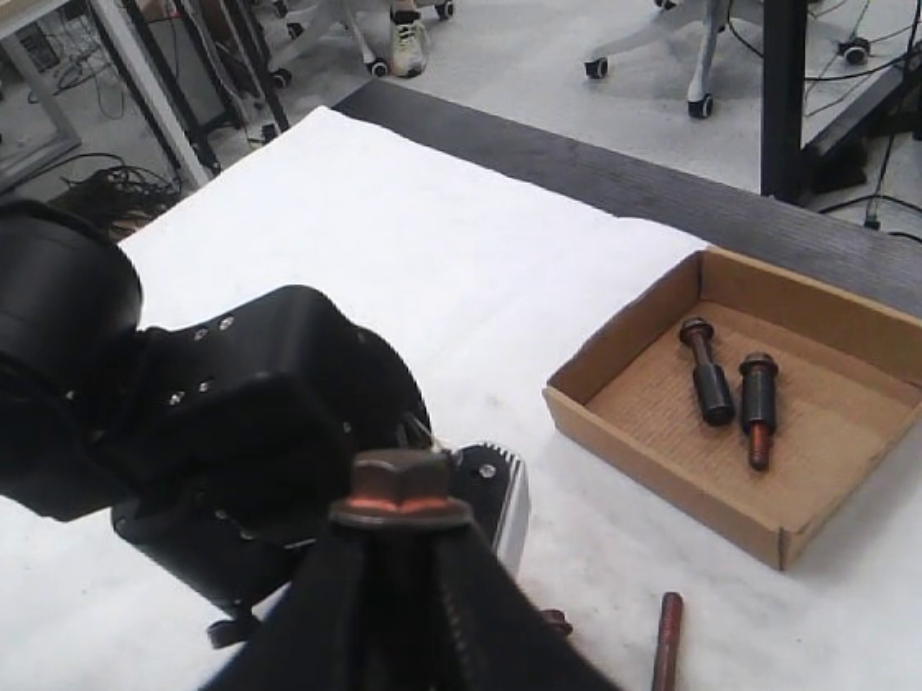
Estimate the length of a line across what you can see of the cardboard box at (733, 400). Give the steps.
Actual size ≈ 15.8 cm
Edges: (668, 502), (812, 279)
Size in the image = √((812 − 668)² + (502 − 279)²) = 265 px
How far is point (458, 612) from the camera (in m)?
0.09
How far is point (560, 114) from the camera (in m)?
2.03
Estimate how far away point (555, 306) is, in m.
0.58
